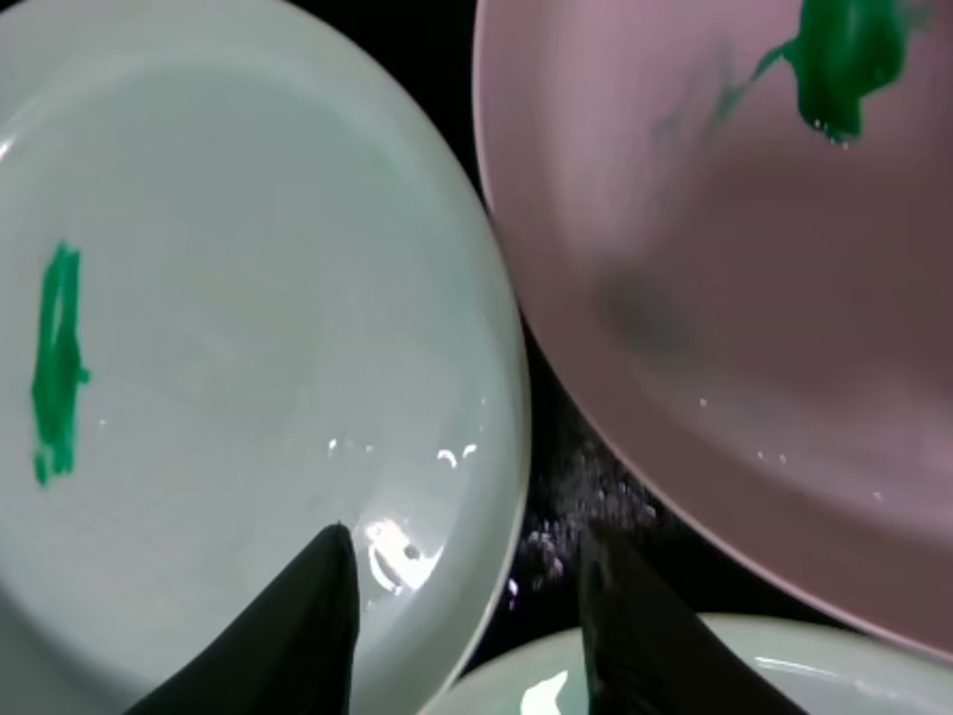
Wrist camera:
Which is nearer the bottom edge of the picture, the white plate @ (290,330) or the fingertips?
the fingertips
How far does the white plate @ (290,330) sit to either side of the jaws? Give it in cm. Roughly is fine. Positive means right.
-4
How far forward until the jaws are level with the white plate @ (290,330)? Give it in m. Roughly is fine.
0.07
